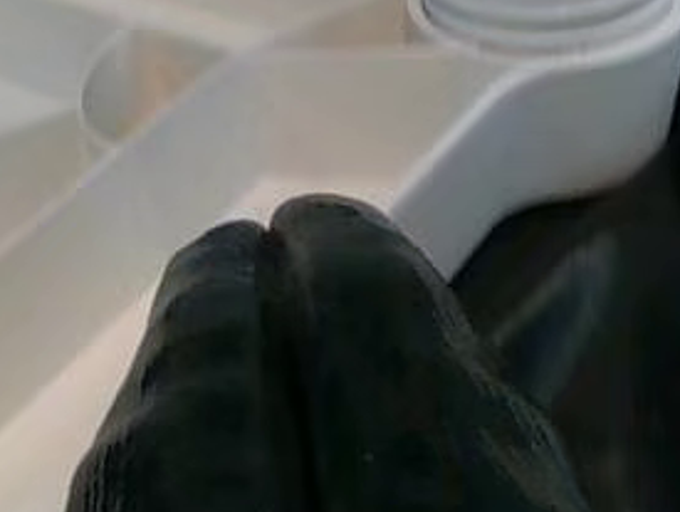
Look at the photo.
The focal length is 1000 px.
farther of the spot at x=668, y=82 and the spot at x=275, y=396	The spot at x=668, y=82
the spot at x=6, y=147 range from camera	19.6 centimetres
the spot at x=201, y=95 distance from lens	19.9 centimetres
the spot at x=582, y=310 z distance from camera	19.4 centimetres
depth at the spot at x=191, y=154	20.0 centimetres
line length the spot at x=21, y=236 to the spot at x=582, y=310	10.3 centimetres
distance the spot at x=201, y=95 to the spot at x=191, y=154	1.2 centimetres
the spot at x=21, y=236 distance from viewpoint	17.0 centimetres
